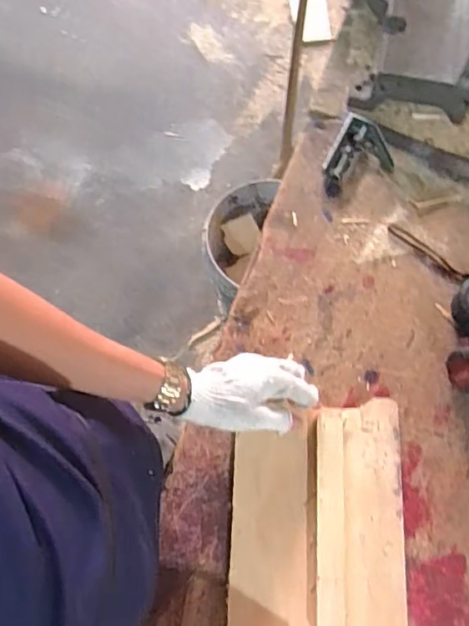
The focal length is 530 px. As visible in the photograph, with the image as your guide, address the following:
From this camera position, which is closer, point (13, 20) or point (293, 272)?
point (293, 272)

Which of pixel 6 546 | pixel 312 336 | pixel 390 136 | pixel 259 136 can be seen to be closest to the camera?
pixel 6 546

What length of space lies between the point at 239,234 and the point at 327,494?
0.80m

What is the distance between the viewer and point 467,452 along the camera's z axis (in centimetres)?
58.3

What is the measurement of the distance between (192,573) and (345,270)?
15.52 inches

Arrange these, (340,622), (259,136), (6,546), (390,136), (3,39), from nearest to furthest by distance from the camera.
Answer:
(6,546), (340,622), (390,136), (259,136), (3,39)

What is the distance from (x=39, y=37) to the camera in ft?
5.70

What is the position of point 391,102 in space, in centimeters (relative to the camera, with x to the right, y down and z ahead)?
(20.7, -27.1, 72.6)

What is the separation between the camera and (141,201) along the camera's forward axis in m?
1.55

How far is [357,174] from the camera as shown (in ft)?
2.32

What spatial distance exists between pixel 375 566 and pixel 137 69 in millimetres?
1590

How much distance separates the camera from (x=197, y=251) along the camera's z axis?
145.0cm

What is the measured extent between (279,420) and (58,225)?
3.827ft

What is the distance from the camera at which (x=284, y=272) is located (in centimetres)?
67.3

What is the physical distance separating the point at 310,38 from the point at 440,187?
118.8cm

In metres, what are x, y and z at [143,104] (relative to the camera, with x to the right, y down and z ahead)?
(-0.267, -0.604, 1.658)

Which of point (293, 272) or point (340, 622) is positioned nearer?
point (340, 622)

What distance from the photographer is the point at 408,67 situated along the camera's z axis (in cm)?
70.2

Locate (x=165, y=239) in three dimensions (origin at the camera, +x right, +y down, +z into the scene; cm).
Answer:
(-18.7, -19.5, 150.0)

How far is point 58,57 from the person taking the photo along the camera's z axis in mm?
1716

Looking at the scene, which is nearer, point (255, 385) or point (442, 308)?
point (255, 385)

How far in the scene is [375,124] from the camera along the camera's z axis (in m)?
0.72

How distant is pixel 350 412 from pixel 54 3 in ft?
5.62
